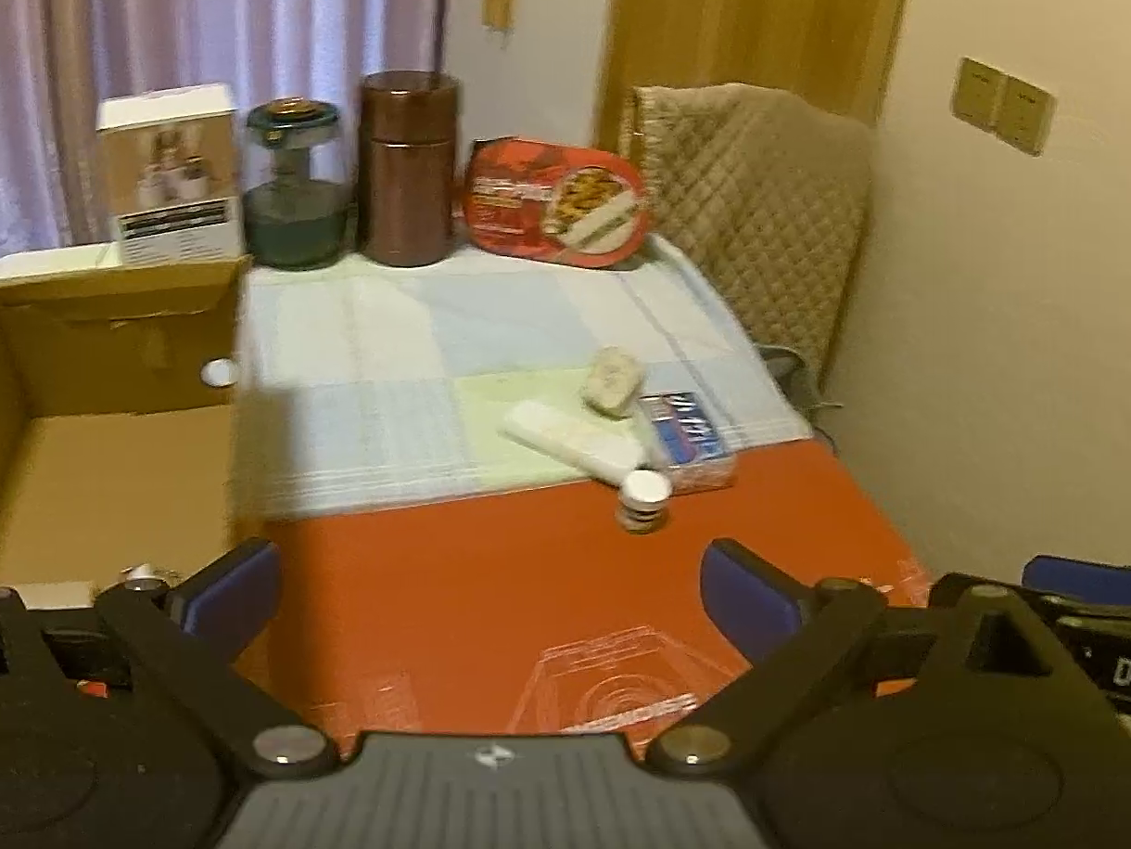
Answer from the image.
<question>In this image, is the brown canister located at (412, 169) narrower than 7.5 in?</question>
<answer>Yes.</answer>
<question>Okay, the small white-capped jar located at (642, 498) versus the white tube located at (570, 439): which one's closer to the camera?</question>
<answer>The small white-capped jar.</answer>
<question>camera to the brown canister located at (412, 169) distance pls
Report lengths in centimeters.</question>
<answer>66.9 cm.</answer>
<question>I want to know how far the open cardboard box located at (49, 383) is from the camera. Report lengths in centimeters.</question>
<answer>45.8 cm.</answer>
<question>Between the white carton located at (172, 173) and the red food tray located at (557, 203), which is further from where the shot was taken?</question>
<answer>The red food tray.</answer>
